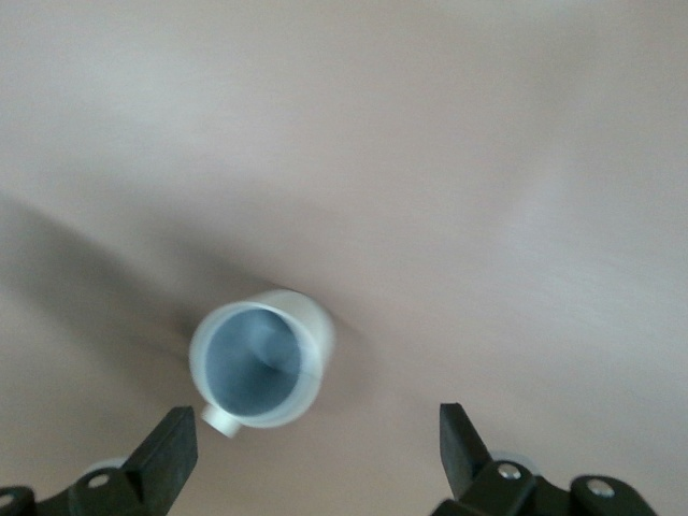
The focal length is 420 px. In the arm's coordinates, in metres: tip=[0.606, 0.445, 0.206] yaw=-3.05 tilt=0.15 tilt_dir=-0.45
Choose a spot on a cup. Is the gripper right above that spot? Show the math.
Cup: at (261, 349)
Where the gripper would land: (362, 319)
Offset right in the picture ≈ -0.085 m
Offset up in the picture ≈ -0.025 m
Picture right, in the arm's axes = (cos(yaw), sin(yaw)) = (cos(-3.05), sin(-3.05)) = (-0.996, -0.091)
Picture up, in the arm's axes = (-sin(yaw), cos(yaw)) = (0.091, -0.996)
Move = offset right × picture right + offset up × picture up = -0.085 × (-0.996, -0.091) + (-0.025) × (0.091, -0.996) = (0.082, 0.033) m
Goal = tip + move = (0.606, 0.445) + (0.082, 0.033) = (0.688, 0.478) m
Length of the move = √(0.082² + 0.033²) = 0.088 m
Lined up (within 0.02 m)? 0.088 ≥ 0.02, so no
